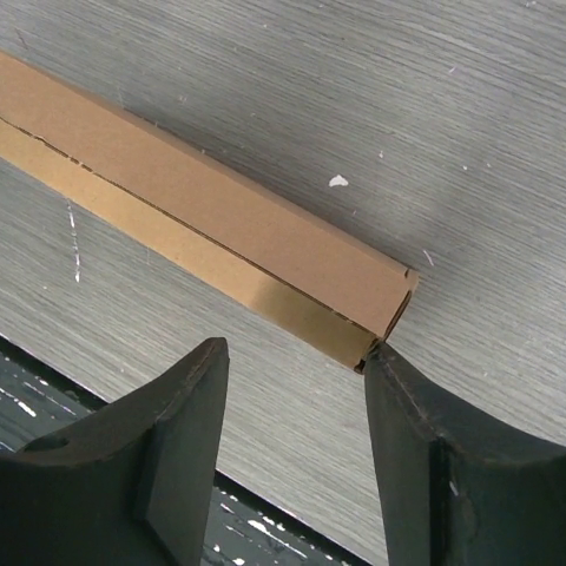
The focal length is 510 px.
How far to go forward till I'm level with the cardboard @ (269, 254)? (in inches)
Approx. 1.1 inches
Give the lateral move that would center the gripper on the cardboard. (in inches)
Left 0.3 inches
